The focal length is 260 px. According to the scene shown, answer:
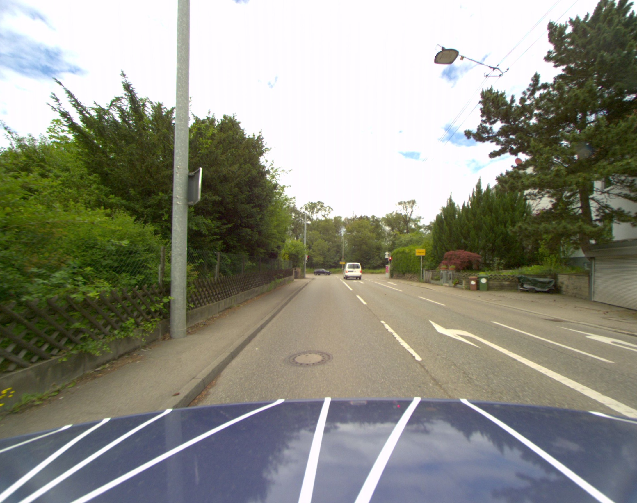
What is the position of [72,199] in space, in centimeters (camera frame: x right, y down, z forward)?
(-520, -108, 590)

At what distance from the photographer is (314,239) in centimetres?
7695

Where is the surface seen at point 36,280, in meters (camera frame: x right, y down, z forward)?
(-3.47, 0.36, 3.39)

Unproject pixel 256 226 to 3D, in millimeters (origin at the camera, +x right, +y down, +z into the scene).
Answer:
(-2365, -936, 10391)

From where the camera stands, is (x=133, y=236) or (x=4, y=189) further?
(x=133, y=236)

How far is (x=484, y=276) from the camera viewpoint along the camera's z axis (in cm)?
1831

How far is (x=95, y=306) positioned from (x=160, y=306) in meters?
1.06

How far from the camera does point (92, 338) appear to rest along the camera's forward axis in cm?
349

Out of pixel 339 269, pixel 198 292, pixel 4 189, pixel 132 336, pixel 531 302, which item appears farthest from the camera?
pixel 339 269

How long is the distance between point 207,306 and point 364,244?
201 ft

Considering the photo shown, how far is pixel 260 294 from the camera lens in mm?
11752

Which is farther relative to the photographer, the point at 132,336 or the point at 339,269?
the point at 339,269

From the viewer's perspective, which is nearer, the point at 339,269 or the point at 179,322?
the point at 179,322

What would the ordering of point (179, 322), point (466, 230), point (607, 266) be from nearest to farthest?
point (179, 322), point (607, 266), point (466, 230)

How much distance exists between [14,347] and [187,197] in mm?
3141

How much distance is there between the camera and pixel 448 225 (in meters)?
23.3

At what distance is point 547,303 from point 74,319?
15.7 metres

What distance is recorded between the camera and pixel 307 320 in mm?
7826

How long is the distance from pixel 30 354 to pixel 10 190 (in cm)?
171

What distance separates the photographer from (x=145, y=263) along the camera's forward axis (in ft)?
17.1

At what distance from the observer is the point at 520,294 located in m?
15.0

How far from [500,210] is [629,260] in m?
13.3

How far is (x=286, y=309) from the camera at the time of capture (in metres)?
10.2
